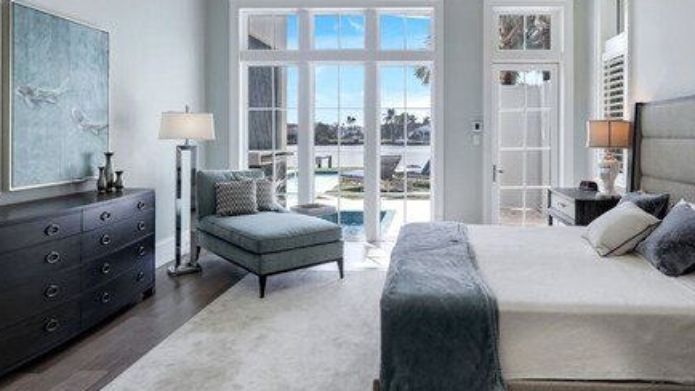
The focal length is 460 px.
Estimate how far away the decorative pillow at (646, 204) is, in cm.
308.6
